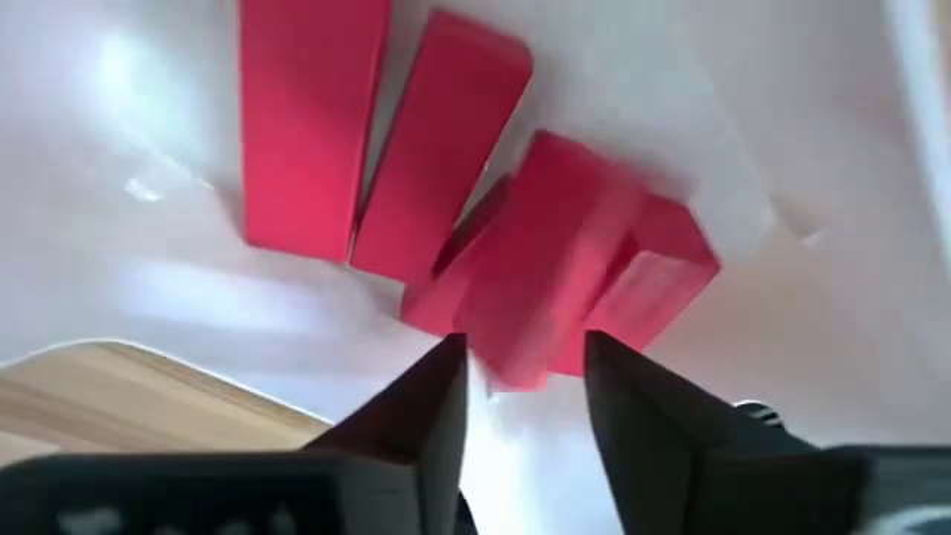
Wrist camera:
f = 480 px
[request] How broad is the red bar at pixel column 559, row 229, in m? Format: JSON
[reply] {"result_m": 0.032}
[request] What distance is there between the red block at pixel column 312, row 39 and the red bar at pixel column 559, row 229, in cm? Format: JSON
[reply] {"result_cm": 6.8}
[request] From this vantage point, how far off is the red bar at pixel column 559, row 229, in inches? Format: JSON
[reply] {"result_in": 4.5}
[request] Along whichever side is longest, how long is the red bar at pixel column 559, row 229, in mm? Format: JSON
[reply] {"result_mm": 58}
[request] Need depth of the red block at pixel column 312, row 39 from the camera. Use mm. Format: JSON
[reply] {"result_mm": 100}
